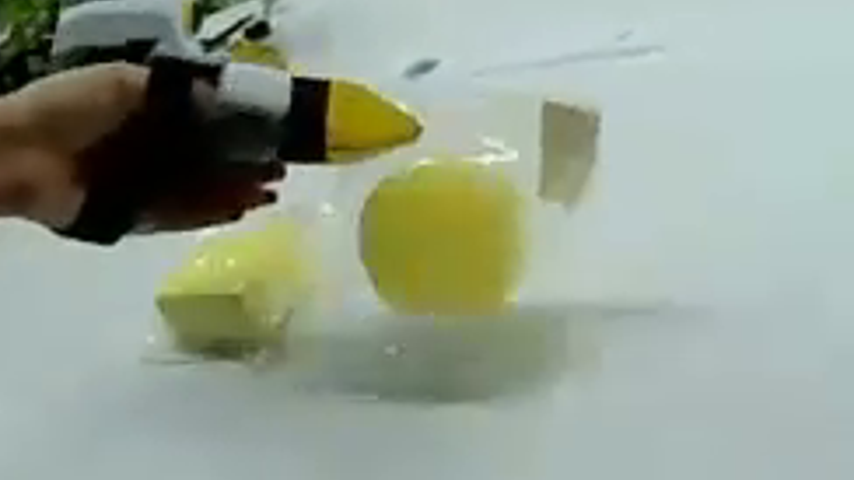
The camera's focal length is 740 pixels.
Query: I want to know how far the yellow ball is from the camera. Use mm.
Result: 346mm
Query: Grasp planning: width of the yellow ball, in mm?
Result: 79mm
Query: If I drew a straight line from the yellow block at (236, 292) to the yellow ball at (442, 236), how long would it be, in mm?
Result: 150mm
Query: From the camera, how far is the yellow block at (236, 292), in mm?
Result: 428mm
